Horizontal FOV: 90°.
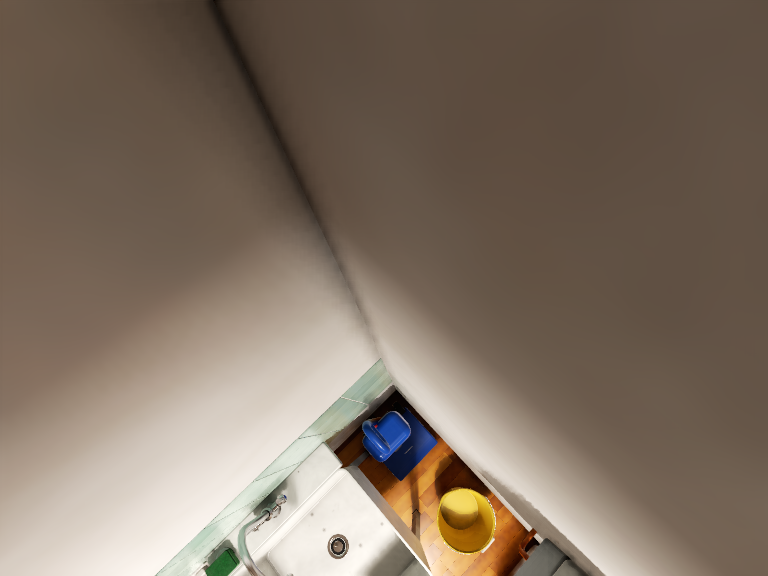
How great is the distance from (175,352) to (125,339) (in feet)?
0.184

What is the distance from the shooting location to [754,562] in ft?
0.432

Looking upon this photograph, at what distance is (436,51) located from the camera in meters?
0.076

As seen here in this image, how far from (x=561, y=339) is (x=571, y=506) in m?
0.311

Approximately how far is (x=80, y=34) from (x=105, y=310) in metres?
0.146

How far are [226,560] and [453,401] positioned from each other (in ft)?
4.291

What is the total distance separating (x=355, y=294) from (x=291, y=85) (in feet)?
1.107

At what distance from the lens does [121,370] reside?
0.270 m

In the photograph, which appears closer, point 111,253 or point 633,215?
point 633,215

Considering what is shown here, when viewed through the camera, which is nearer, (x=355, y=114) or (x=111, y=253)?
(x=355, y=114)

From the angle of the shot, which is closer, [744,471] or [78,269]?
[744,471]

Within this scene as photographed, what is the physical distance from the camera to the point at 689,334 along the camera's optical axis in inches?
3.07

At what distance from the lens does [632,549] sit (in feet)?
0.905

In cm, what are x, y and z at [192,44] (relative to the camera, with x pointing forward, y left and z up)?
(15.4, 7.7, 9.7)

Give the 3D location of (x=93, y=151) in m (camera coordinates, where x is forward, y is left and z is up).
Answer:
(0.156, 0.118, 0.055)

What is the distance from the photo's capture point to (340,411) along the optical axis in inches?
47.89

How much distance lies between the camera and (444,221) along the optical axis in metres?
0.129

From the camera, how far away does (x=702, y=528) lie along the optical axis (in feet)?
0.480

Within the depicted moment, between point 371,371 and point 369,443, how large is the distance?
2.242 feet

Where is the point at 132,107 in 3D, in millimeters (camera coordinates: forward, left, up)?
(155, 101, 72)

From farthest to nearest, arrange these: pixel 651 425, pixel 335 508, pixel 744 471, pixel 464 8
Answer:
pixel 335 508
pixel 651 425
pixel 744 471
pixel 464 8

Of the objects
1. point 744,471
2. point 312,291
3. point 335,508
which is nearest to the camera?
point 744,471

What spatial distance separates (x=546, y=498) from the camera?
0.451 meters
